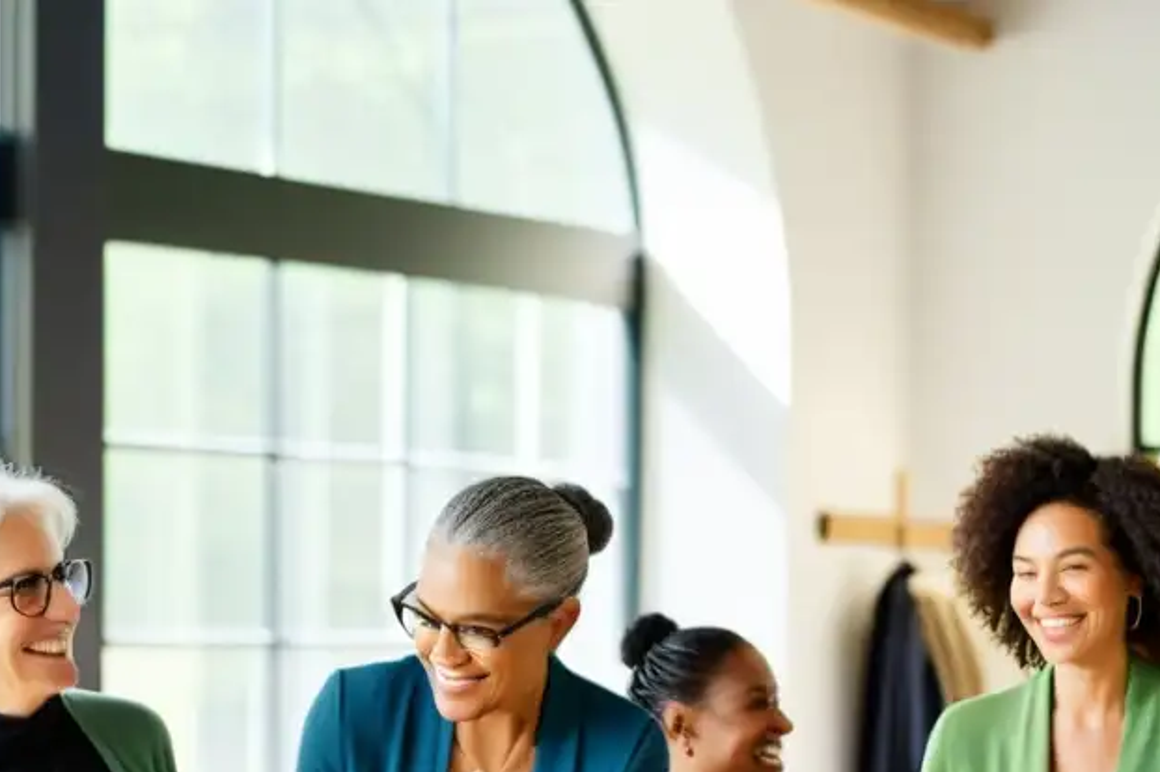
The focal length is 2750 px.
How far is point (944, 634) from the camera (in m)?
6.676
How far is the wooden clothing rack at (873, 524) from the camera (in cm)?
685.5
